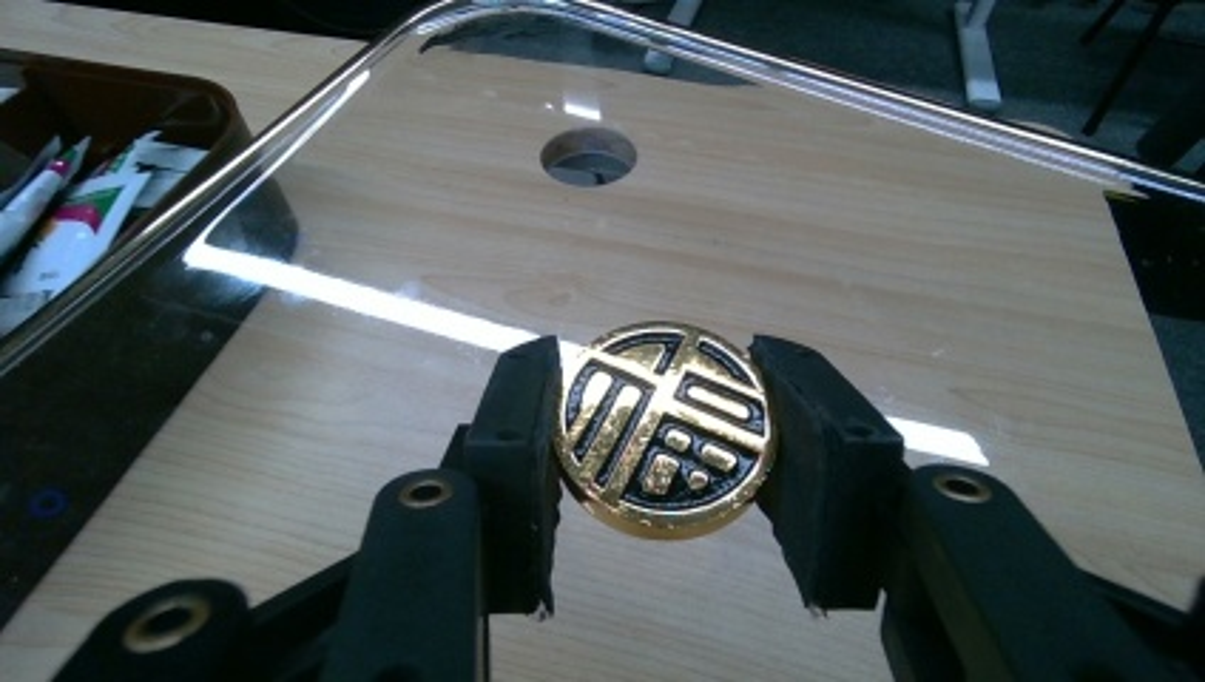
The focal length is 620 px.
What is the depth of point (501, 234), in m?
0.289
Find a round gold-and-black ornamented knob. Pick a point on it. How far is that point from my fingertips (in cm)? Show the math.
Where the fingertips would meet: pixel (650, 376), depth ≈ 11.2 cm
Round gold-and-black ornamented knob: pixel (663, 410), depth ≈ 9.0 cm
Forward = object depth - fingertip depth = 9.0 - 11.2 = -2.2 cm
Right of the fingertips ≈ 0.0 cm
Down from the fingertips ≈ 0.4 cm
Straight-line distance = √(forward² + right² + down²) = √((-2.2)² + 0.0² + 0.4²) = 2.2 cm
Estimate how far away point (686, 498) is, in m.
0.084
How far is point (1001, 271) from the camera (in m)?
0.269
